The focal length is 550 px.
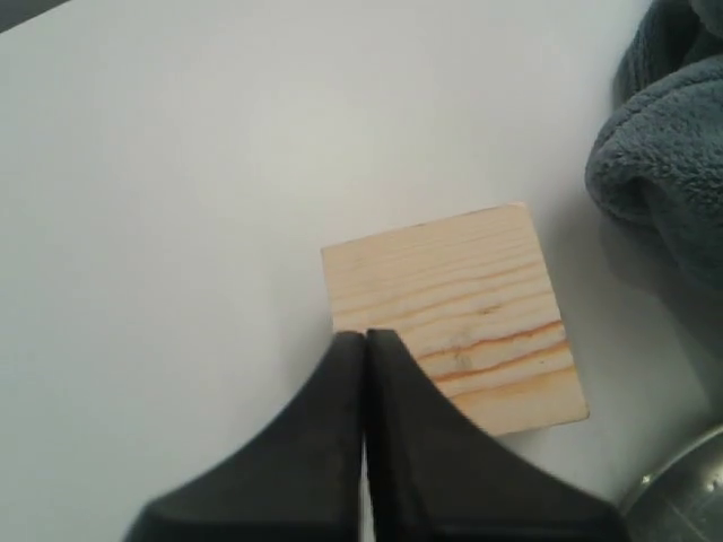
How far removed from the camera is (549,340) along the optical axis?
0.623ft

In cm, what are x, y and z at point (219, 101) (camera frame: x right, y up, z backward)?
(-8.3, 8.6, -33.2)

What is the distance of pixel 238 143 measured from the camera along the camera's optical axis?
323 mm

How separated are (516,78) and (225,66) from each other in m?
0.170

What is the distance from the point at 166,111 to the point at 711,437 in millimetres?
325

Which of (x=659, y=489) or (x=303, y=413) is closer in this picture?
(x=303, y=413)

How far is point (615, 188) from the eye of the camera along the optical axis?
0.220 m

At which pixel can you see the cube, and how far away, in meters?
[452, 305], 0.199 meters

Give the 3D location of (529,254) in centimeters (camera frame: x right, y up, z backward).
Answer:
(6.0, -0.3, -19.8)

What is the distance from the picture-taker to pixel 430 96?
0.307 meters

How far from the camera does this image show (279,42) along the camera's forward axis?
334 mm

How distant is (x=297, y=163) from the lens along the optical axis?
0.313 m

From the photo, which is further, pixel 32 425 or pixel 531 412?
pixel 32 425

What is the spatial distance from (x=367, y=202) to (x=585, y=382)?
13.8 cm

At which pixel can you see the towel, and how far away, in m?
(667, 158), 0.193 m

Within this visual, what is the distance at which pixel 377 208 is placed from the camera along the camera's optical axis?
0.978 feet

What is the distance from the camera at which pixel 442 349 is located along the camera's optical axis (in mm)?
196

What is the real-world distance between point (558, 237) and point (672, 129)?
0.087 m

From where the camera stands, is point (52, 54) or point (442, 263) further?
point (52, 54)
